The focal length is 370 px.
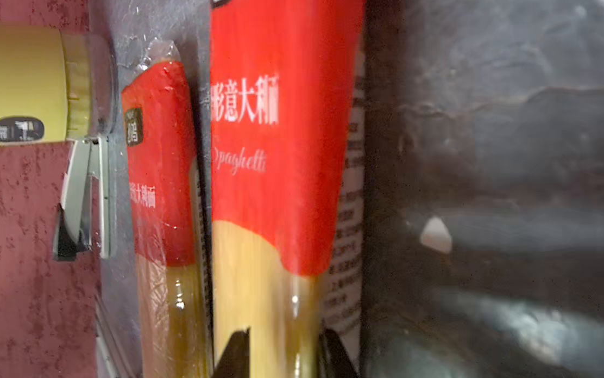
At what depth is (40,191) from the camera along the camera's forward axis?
50.6 centimetres

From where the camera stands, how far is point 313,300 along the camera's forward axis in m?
0.095

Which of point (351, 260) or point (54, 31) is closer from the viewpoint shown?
point (351, 260)

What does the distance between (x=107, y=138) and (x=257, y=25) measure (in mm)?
385

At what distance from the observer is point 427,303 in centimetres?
10.5

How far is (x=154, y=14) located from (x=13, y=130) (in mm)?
184

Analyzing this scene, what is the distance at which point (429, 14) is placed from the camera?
0.300 feet

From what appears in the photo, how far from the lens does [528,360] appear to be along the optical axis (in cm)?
8.8

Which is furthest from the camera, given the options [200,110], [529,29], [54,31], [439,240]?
[54,31]

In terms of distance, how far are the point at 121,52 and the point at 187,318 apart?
249mm

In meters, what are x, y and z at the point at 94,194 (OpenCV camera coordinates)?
(-0.255, 0.005, 0.436)

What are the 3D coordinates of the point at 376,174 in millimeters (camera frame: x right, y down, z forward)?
(22, -5, 112)

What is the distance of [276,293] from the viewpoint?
0.100m

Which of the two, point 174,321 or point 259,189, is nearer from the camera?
point 259,189

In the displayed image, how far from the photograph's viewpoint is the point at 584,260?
7.6 centimetres

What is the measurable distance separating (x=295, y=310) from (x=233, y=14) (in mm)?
79

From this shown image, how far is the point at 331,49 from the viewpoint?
0.083 metres

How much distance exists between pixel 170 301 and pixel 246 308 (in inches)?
4.35

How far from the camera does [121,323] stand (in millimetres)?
428

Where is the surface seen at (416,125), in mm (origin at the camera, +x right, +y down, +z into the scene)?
(30, -16, 99)

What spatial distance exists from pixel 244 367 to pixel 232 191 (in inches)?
1.85

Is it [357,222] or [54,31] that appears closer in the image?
[357,222]

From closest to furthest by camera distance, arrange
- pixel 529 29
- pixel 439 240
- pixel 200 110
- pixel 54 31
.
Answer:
pixel 529 29 < pixel 439 240 < pixel 200 110 < pixel 54 31
